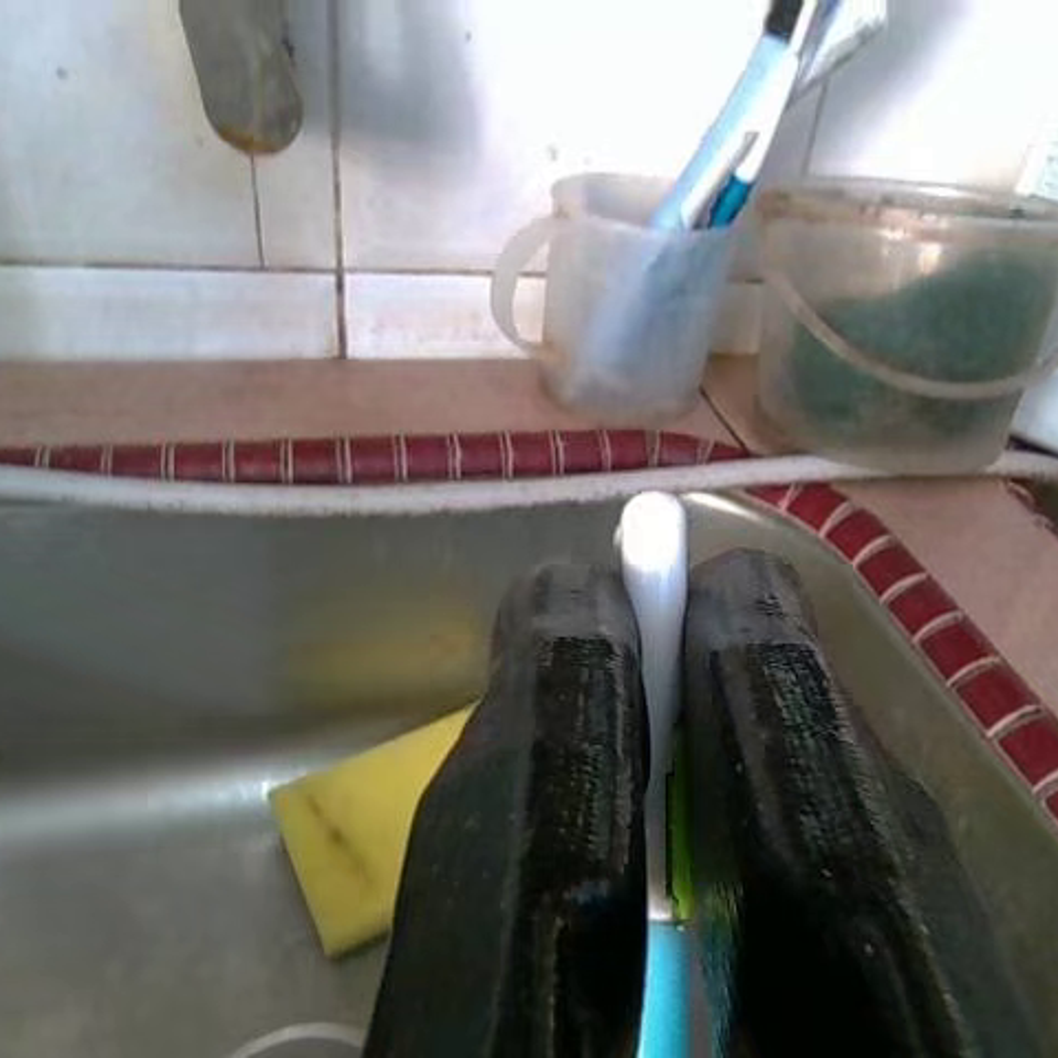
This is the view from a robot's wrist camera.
<question>Which way, right or left in the camera's view, would the cup move if kicked on the side turned away from the yellow sponge?</question>
<answer>left</answer>
<question>If this photo is mirrored horizontally, which side of the yellow sponge will the cup be on, left or right?</question>
<answer>left</answer>
